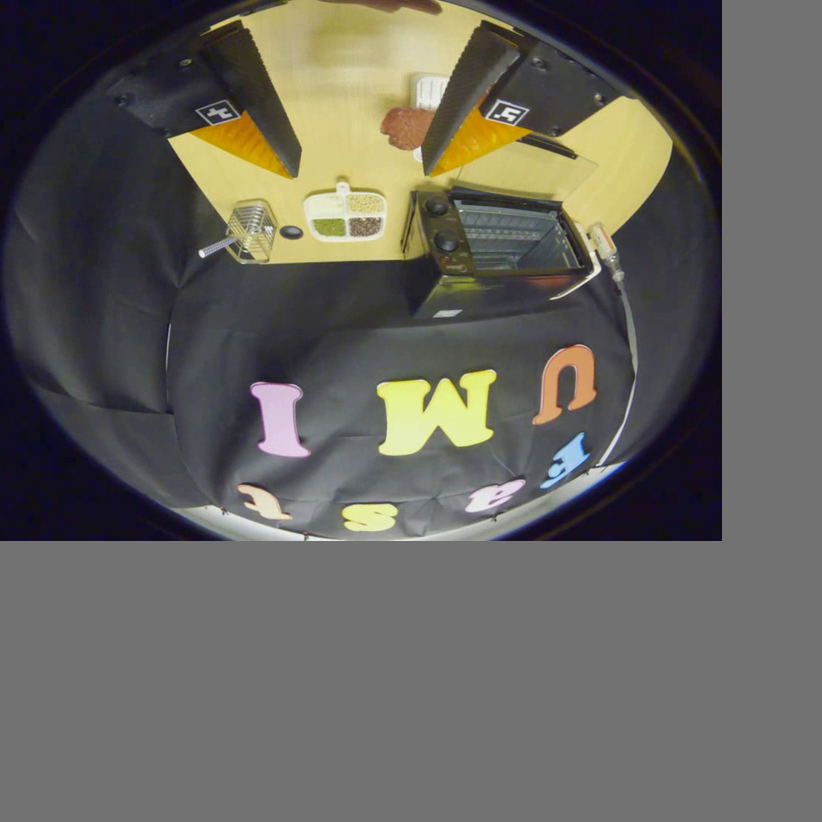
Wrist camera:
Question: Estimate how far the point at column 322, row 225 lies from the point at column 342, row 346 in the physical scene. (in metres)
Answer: 0.387

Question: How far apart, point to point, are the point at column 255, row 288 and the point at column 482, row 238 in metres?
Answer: 0.676

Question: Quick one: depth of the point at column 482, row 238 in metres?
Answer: 0.480

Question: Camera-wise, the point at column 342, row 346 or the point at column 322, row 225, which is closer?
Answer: point at column 322, row 225

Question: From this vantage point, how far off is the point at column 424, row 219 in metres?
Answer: 0.361

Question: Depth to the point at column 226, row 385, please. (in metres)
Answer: 0.587

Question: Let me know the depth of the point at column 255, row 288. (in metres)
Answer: 0.734

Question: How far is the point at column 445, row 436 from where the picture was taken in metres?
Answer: 0.520

